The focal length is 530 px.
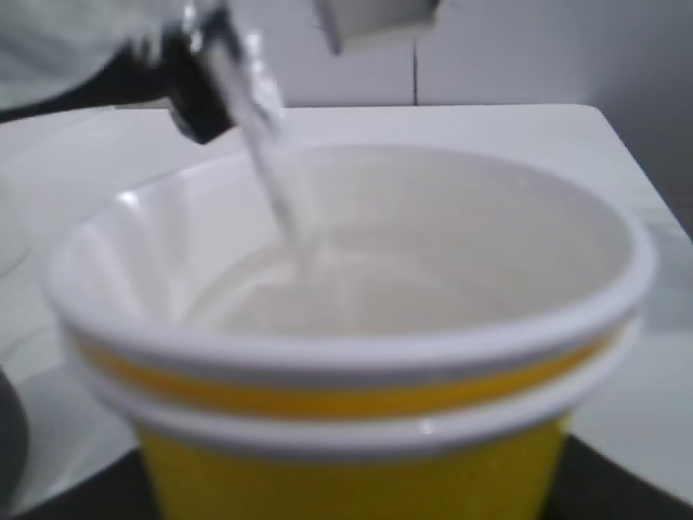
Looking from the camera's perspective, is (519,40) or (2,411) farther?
(519,40)

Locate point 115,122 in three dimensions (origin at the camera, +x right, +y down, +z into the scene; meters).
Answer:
(-0.255, -0.132, 0.593)

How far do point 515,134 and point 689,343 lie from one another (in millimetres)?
288

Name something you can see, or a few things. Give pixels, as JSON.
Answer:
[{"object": "yellow cup", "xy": [357, 412]}]

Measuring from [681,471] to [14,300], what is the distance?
13.17 inches

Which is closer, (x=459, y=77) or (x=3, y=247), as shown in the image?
(x=3, y=247)

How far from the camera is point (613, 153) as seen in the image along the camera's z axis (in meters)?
0.443

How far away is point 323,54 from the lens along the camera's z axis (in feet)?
1.934

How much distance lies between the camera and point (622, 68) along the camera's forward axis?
20.94 inches

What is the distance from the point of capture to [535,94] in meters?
0.563

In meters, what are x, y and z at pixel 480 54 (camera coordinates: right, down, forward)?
(0.138, -0.194, 0.554)

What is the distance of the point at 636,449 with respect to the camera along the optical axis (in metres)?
0.203

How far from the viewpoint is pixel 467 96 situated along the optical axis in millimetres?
580

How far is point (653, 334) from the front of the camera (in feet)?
0.835

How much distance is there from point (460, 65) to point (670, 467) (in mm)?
457

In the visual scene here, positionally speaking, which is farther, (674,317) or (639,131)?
(639,131)

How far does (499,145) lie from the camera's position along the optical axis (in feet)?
1.561

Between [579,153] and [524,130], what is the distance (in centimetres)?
6.7
